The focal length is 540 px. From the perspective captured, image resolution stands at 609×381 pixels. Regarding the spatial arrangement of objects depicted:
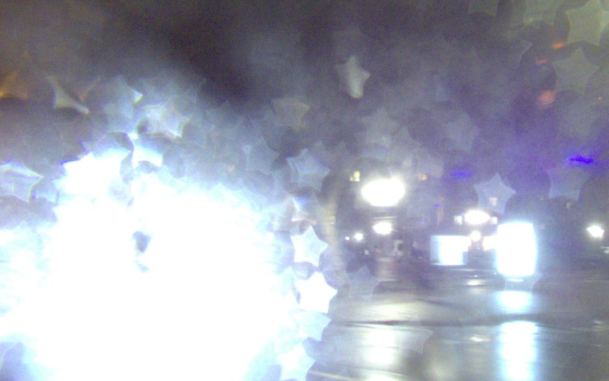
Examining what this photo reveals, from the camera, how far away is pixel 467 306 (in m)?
14.6

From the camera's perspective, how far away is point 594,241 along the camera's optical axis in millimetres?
29032

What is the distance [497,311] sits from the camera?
13.2 meters

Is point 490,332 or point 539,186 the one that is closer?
point 490,332

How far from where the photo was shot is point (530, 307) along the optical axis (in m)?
14.0

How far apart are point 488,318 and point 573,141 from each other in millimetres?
60312

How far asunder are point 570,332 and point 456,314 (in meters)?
3.28

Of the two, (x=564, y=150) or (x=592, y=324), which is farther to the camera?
(x=564, y=150)

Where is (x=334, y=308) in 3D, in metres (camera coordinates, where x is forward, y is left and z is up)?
(15.43, -0.90, -3.35)

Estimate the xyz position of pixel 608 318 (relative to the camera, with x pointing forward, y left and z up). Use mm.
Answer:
(12905, -7718, -3143)

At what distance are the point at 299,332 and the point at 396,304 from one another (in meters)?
3.22

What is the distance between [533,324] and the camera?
12076 millimetres

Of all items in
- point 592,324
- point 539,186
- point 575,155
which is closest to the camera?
point 592,324

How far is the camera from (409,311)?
13815 mm

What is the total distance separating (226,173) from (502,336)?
2606cm

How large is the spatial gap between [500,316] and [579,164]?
47355 millimetres

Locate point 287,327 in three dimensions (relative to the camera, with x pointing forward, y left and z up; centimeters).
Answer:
(1217, 37, -307)

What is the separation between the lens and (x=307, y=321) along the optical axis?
13.3 m

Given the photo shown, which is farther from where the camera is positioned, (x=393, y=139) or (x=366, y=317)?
(x=393, y=139)

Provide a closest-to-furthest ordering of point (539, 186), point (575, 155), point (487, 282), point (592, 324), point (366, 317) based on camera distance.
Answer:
point (592, 324), point (366, 317), point (487, 282), point (575, 155), point (539, 186)

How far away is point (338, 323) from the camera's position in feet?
40.6

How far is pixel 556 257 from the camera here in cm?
3063

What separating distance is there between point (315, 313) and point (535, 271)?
8400mm
